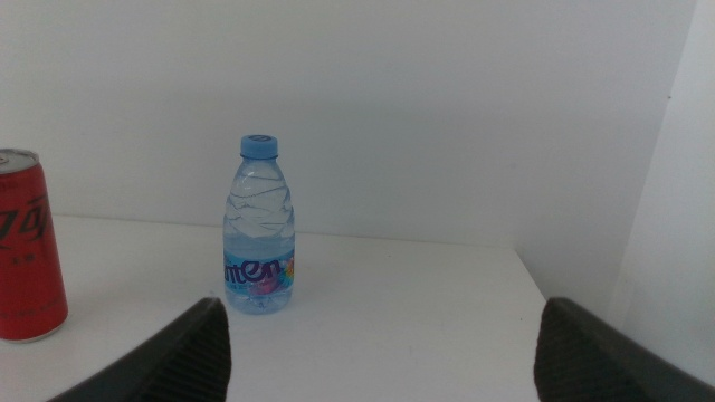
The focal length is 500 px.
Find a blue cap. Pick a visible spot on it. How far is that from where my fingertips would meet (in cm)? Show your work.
Where the fingertips would meet: at (385, 334), depth ≈ 11.9 cm
Blue cap: at (259, 145), depth ≈ 43.3 cm
Ahead = object depth - fingertip depth = 43.3 - 11.9 = 31.4 cm
Right of the fingertips ≈ -9.0 cm
Down from the fingertips ≈ -7.8 cm
Total distance = √(ahead² + right² + down²) = √(31.4² + (-9.0)² + (-7.8)²) = 33.6 cm
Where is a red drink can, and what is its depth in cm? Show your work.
Pixel: (34, 300)
Opposite edges: (34, 153), (34, 340)
Span in the image = 340 - 153 = 187 px
Physical span ≈ 15.1 cm
Distance = focal length · physical span / span in the image = 500 · 15.1 / 187 = 40.4 cm
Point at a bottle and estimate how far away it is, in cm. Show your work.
Pixel: (259, 235)
Opposite edges: (259, 135), (259, 313)
Span in the image = 313 - 135 = 178 px
Physical span ≈ 16.4 cm
Distance = focal length · physical span / span in the image = 500 · 16.4 / 178 = 46.1 cm
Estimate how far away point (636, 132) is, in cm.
60.7
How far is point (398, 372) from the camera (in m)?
0.412
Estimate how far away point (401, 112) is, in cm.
60.6
